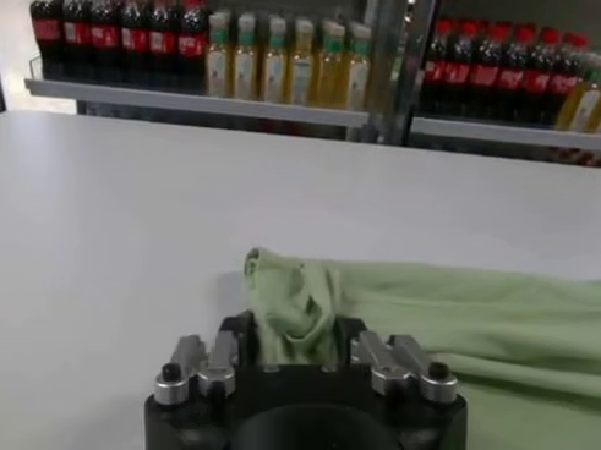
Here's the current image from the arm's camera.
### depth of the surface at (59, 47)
The depth is 0.906 m.

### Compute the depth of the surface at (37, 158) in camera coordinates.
I'd estimate 0.369 m.

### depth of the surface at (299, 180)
0.415 m from the camera.

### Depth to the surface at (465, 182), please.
Its depth is about 0.468 m.

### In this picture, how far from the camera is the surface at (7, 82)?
About 1.483 m from the camera.

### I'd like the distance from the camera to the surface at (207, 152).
The surface at (207, 152) sits about 0.446 m away.

